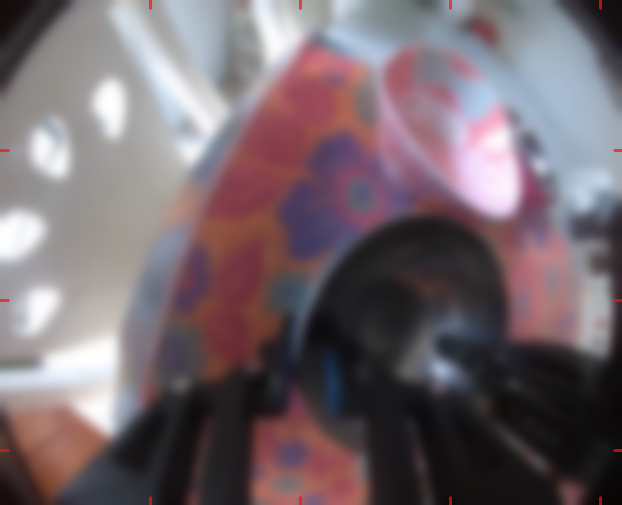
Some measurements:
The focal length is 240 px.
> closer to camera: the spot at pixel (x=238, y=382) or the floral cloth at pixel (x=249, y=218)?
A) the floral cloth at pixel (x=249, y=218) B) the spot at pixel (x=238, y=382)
B) the spot at pixel (x=238, y=382)
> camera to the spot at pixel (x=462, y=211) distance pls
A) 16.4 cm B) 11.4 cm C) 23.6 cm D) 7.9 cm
A) 16.4 cm
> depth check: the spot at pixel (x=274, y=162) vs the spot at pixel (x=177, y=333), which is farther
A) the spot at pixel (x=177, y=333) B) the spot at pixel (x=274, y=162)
B) the spot at pixel (x=274, y=162)
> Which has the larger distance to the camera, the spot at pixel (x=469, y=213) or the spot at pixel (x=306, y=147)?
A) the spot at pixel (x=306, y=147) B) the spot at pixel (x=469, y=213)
B) the spot at pixel (x=469, y=213)
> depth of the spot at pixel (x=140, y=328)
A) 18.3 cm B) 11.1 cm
B) 11.1 cm
